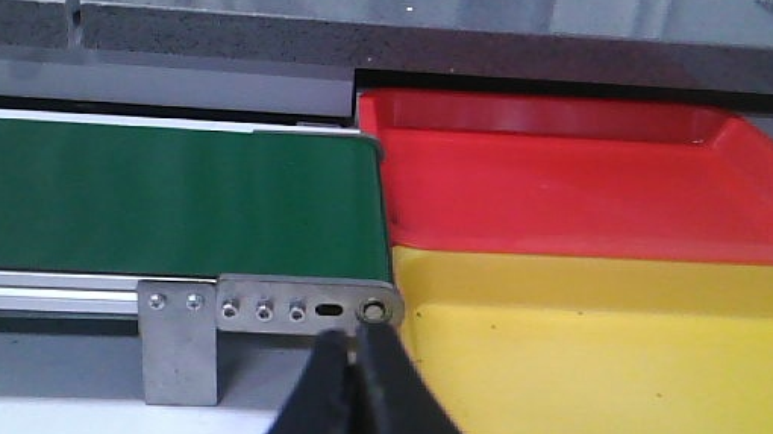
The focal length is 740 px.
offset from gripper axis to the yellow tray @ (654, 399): 14 centimetres to the right, 16 centimetres down
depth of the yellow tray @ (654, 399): 37 centimetres
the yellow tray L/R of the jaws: Right
